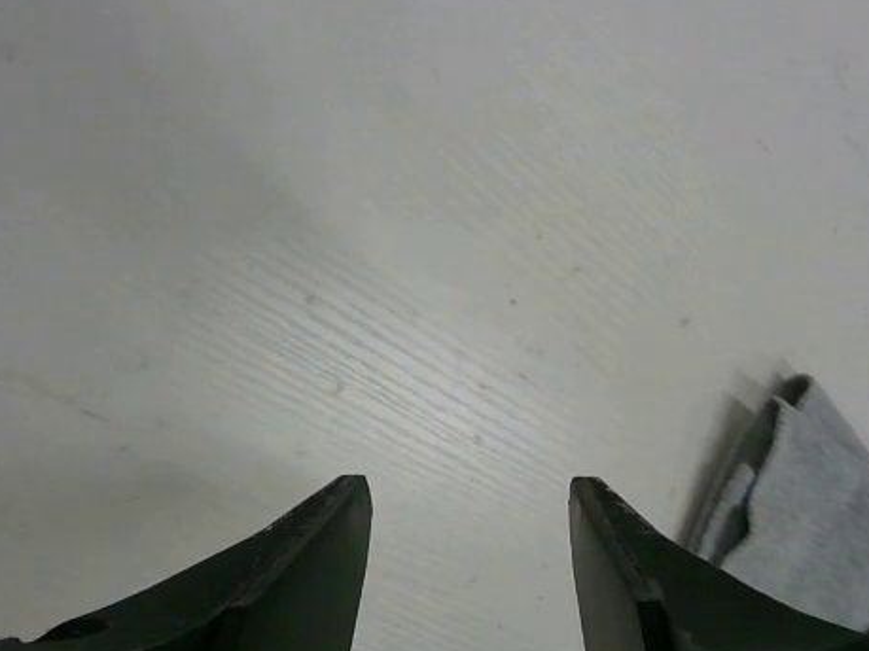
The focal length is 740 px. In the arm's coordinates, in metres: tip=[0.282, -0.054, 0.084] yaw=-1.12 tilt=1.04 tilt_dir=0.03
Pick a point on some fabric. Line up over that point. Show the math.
Fabric: pixel (809, 523)
Spot straight below the gripper: (333, 476)
Offset right in the image ≈ 0.218 m
Offset up in the image ≈ -0.029 m
Image right, in the arm's axes = (cos(yaw), sin(yaw)) = (cos(-1.12), sin(-1.12)) = (0.436, -0.900)
Image up, in the arm's axes = (-sin(yaw), cos(yaw)) = (0.900, 0.436)
Move = offset right * image right + offset up * image up = 0.218 * (0.436, -0.900) + (-0.029) * (0.900, 0.436) = (0.069, -0.209) m
Goal = tip + move = (0.282, -0.054) + (0.069, -0.209) = (0.351, -0.263) m
Length of the move = sqrt(0.069^2 + (-0.209)^2) = 0.220 m
Lined up to begin with (within 0.02 m)? 0.220 >= 0.02, so no
